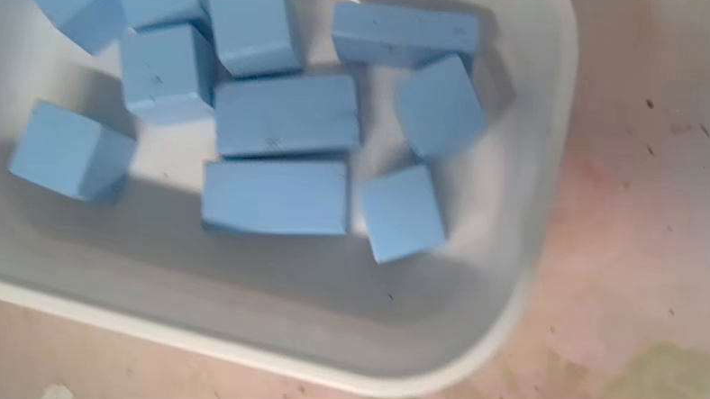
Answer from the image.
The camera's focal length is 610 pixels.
### If every pixel's x is replaced by image width minus x, does the blue cube at (74, 156) then sit to the left or right of the blue block at (272, 194)?
right

### Scanning the image like a line of English text, which would you come to first, the blue block at (272, 194) or the blue cube at (74, 156)?
the blue cube

